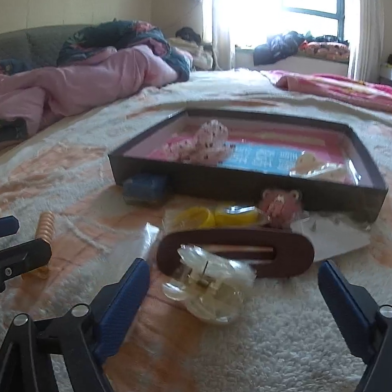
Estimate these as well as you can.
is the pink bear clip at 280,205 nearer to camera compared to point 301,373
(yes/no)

No.

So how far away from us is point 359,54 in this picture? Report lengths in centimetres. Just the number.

182.9

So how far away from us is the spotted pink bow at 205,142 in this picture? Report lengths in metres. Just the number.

0.285

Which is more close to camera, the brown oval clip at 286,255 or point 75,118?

brown oval clip at 286,255

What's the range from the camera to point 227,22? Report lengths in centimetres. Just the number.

212.6

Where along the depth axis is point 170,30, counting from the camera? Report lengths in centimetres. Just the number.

243.2

